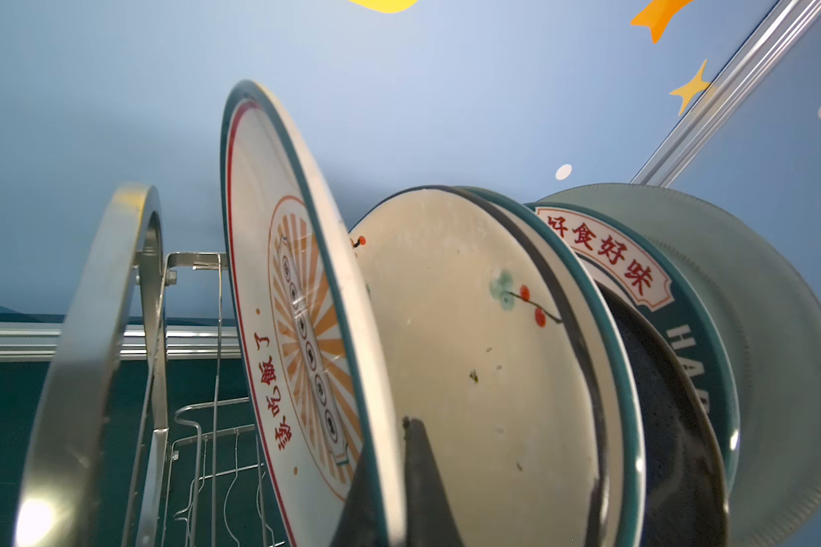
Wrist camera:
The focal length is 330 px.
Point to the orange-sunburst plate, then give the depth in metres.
x=285, y=289, 0.171 m
